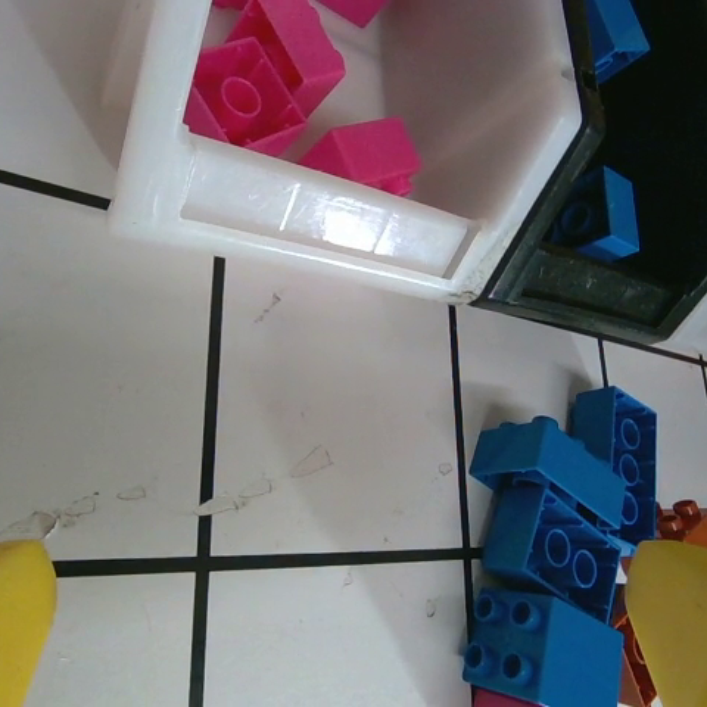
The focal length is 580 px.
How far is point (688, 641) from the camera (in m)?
0.08
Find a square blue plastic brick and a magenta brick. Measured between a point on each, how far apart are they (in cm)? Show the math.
Square blue plastic brick: pixel (541, 651), depth ≈ 17.8 cm
Magenta brick: pixel (373, 153), depth ≈ 18.4 cm
Gap across the image ≈ 16.3 cm
Depth gap = 18.4 - 17.8 = 0.6 cm
Total distance = √(gap across the image² + depth gap²) = √(16.3² + 0.6²) = 16.3 cm
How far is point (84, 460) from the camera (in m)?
0.15
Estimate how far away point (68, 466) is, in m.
0.15
